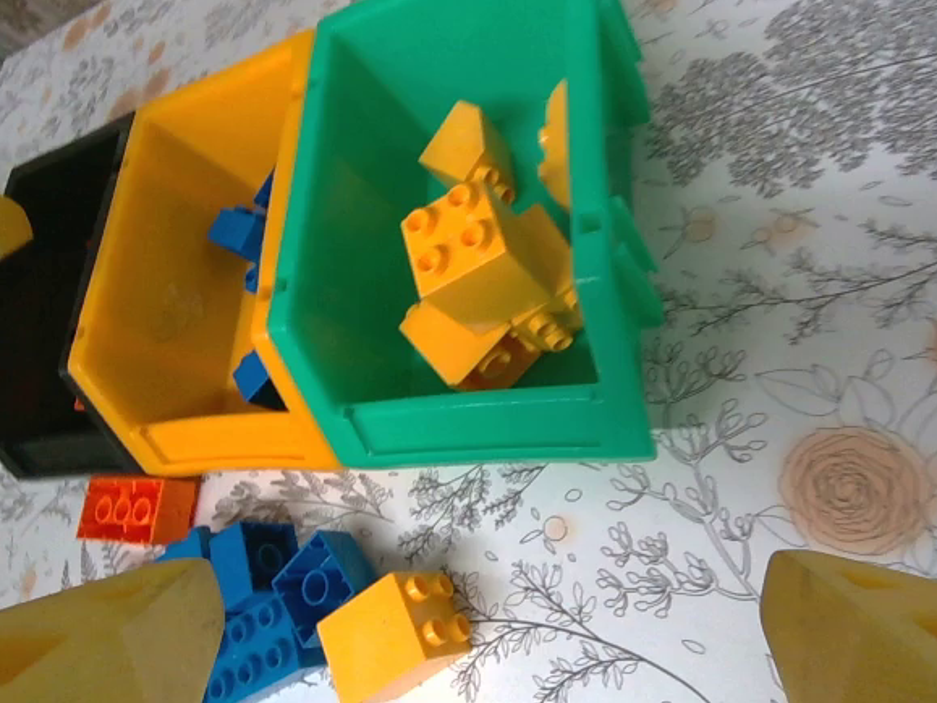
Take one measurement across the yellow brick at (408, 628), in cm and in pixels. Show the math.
Real size ≈ 4.8 cm
Endpoints: (329, 664), (456, 608)
Apparent size = √((456 - 329)² + (664 - 608)²) = 139 px
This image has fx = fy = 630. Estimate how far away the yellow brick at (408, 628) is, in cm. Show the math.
Distance from the camera = focal length · real size / apparent size = 630 · 4.8 / 139 = 21.8 cm
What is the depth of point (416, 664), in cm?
20.6
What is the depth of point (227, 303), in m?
0.340
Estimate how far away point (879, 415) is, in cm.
19.2
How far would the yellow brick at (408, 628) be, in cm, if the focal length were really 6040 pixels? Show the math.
Distance from the camera = focal length · real size / apparent size = 6040 · 4.8 / 139 = 208.6 cm
